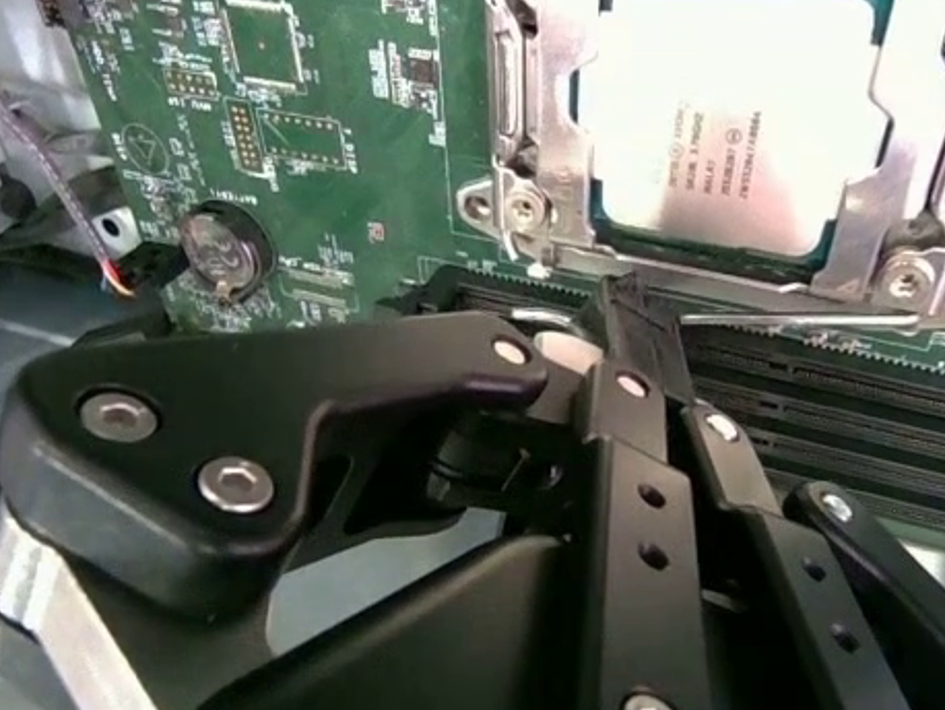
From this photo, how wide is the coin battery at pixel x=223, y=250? Around 2.2 centimeters across.
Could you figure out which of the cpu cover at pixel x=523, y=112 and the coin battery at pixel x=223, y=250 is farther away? The coin battery.
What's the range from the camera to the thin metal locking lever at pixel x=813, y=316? Looks like 15.0 centimeters.
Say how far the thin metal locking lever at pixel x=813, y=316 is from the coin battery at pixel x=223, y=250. About 13.3 centimeters, straight-line.
